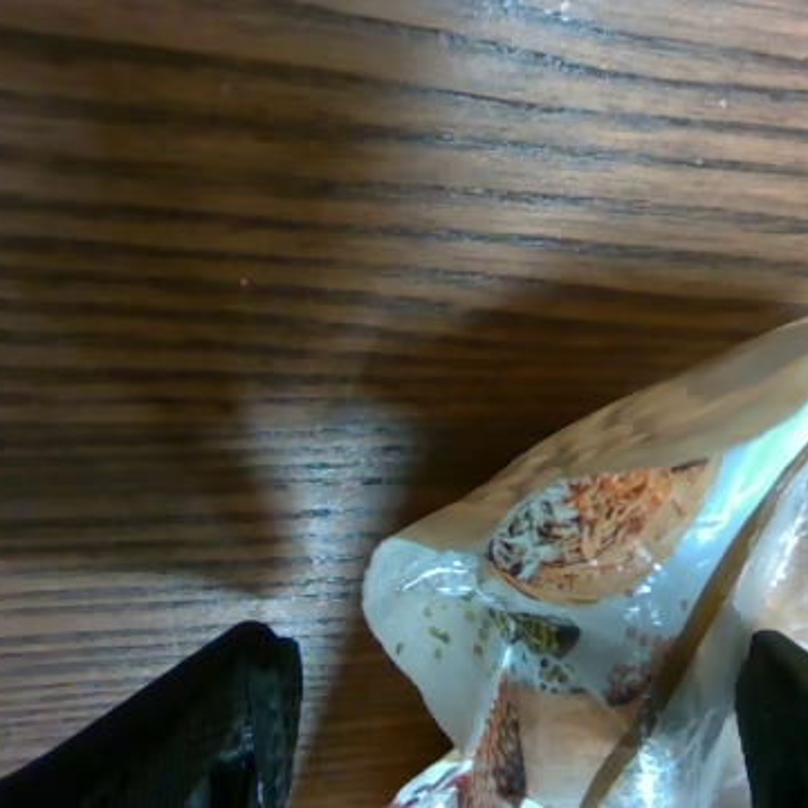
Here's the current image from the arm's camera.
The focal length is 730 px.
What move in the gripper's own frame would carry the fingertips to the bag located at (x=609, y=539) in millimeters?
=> Right 12 mm, up 21 mm, back 2 mm
